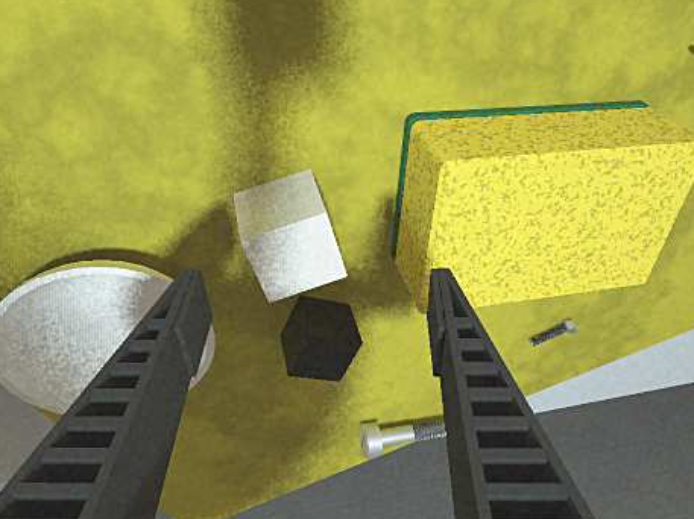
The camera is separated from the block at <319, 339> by 24.0 cm.
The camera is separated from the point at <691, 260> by 30.7 cm.
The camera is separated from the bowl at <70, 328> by 23.4 cm.
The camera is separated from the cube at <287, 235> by 19.7 cm.
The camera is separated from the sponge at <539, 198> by 20.0 cm.
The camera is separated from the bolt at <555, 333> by 31.0 cm.
